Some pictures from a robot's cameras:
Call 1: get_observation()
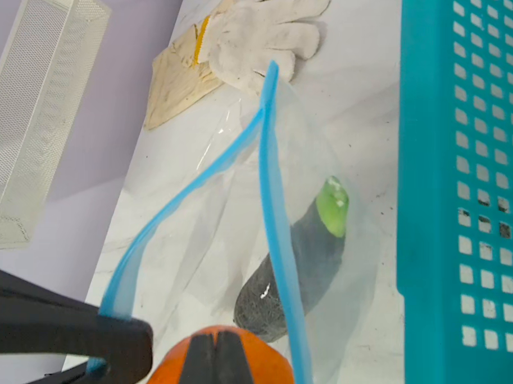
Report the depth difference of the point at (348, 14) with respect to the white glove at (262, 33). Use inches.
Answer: roughly -2.9 inches
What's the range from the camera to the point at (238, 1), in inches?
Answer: roughly 18.1 inches
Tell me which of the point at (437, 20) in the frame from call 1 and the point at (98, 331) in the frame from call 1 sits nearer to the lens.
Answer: the point at (98, 331) in the frame from call 1
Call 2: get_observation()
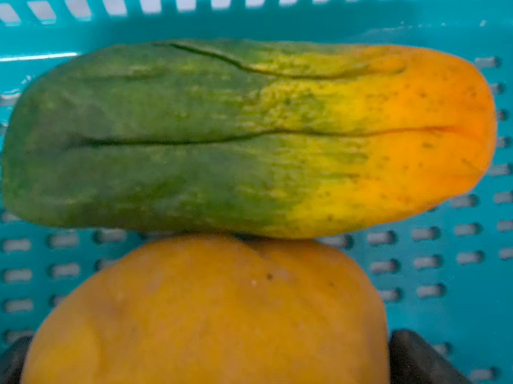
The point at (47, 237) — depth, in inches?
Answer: roughly 4.7 inches
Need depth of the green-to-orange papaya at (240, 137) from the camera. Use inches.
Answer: roughly 3.4 inches
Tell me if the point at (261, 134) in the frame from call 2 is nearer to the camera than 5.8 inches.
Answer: yes
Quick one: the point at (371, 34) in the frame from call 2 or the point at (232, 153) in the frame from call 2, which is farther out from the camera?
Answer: the point at (371, 34) in the frame from call 2
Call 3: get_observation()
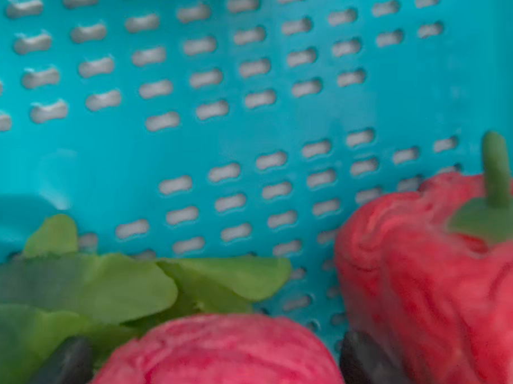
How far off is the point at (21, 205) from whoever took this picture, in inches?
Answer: roughly 4.0 inches
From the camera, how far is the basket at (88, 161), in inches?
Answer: roughly 4.1 inches
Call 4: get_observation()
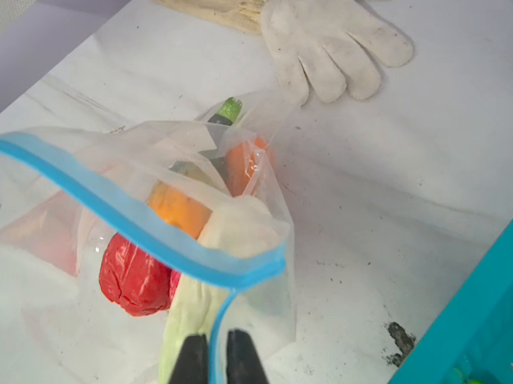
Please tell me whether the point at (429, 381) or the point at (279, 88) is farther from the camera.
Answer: the point at (279, 88)
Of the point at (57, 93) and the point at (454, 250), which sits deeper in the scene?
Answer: the point at (57, 93)
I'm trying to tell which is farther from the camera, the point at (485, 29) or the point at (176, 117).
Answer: the point at (176, 117)
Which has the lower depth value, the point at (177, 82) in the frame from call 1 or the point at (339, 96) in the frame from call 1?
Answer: the point at (339, 96) in the frame from call 1
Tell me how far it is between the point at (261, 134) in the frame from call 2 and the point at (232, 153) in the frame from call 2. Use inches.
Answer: roughly 0.3 inches
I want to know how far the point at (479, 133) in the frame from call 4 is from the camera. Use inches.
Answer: roughly 13.7 inches
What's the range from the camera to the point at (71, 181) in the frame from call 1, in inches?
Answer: roughly 23.7 inches
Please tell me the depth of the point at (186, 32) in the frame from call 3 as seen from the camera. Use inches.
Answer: roughly 4.1 inches
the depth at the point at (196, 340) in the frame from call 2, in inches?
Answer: roughly 2.7 inches
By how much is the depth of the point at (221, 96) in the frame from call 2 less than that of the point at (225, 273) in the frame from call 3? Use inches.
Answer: 1.1 inches
